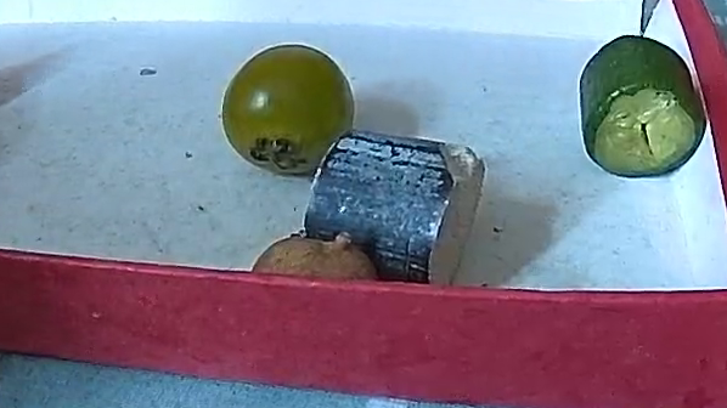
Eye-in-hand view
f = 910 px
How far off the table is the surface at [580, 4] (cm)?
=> 1.6
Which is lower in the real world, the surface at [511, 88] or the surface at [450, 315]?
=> surface at [511, 88]
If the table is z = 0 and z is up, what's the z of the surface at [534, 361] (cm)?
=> 1.7
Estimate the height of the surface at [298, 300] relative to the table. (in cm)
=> 2.8
